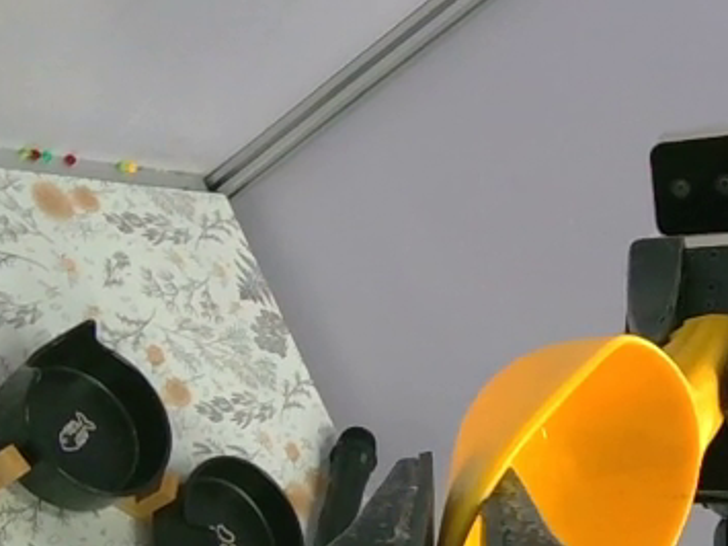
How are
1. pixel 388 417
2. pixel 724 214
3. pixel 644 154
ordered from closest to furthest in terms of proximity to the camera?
pixel 724 214 → pixel 644 154 → pixel 388 417

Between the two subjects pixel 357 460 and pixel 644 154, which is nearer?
pixel 644 154

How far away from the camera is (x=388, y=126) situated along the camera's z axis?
97.6 centimetres

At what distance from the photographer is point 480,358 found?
922 mm

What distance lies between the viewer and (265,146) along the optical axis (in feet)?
3.402

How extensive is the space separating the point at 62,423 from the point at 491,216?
463mm

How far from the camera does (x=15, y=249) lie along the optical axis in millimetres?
767

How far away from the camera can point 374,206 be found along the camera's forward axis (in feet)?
3.231

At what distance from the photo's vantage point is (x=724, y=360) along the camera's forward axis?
0.255 metres

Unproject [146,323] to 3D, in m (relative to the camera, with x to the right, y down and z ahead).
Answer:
(-0.197, 0.048, 0.837)

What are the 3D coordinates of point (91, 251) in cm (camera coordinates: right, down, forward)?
(-24.3, -1.7, 83.3)

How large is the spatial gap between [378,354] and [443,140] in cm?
24.2

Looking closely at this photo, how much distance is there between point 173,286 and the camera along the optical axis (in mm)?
897

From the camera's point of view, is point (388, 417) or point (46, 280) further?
point (388, 417)

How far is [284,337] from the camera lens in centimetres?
99.4

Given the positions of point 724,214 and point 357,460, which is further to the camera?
point 357,460

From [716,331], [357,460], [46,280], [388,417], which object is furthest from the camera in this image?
[388,417]

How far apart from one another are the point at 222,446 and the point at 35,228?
0.811ft

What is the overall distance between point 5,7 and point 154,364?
31.0 cm

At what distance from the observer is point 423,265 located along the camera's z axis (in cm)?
95.6

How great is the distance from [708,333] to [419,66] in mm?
724

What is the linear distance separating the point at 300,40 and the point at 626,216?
0.360 m

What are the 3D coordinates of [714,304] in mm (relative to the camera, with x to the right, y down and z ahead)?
(133, 12, 322)
